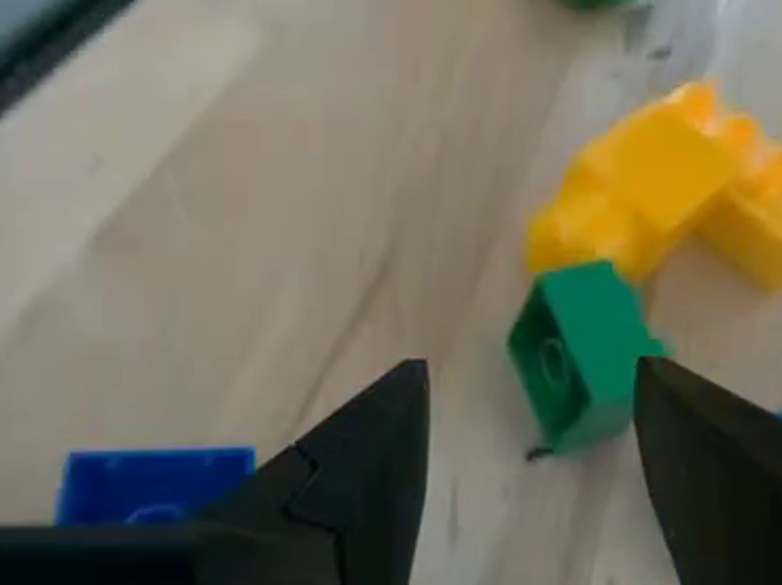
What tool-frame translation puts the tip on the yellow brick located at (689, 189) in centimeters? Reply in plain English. From the current fingertip position, the yellow brick located at (689, 189) is reached by moving 4.6 cm to the right, 1.2 cm up and 7.4 cm forward.
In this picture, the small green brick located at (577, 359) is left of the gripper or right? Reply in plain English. To bring the tool in line with the small green brick located at (577, 359), nudge it right.
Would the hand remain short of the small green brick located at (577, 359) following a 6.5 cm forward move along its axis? Nope.
